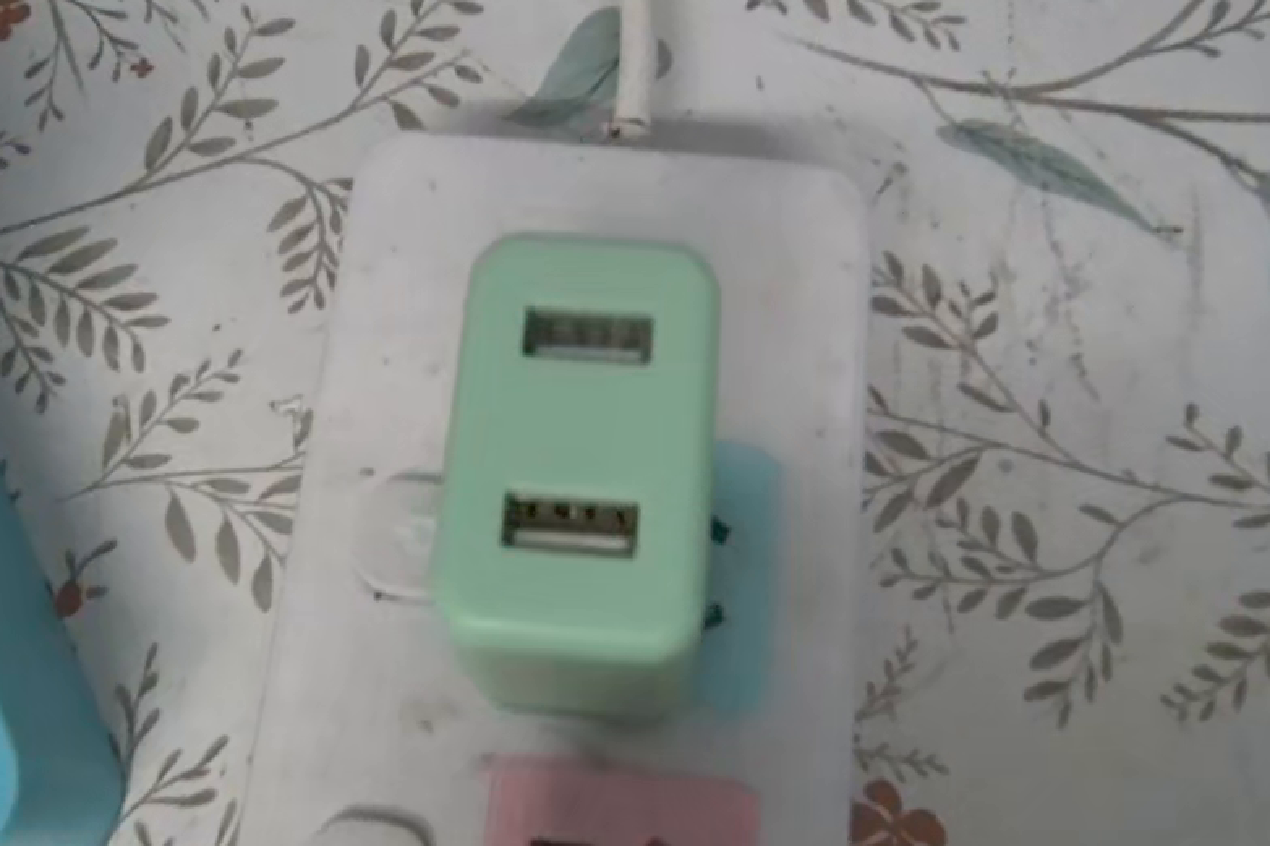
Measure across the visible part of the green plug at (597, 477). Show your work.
Real size ~ 2.5 cm
Edge pixels: (445, 467), (710, 486)
Apparent size = sqrt((710 - 445)**2 + (486 - 467)**2) = 266 px
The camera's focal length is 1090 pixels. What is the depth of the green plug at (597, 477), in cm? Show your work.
Depth = focal length * real size / apparent size = 1090 * 2.5 / 266 = 10.2 cm
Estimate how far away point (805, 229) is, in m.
0.16
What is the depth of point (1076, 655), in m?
0.17
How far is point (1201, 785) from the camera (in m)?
0.16
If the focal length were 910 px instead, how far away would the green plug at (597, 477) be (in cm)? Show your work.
Depth = focal length * real size / apparent size = 910 * 2.5 / 266 = 8.6 cm
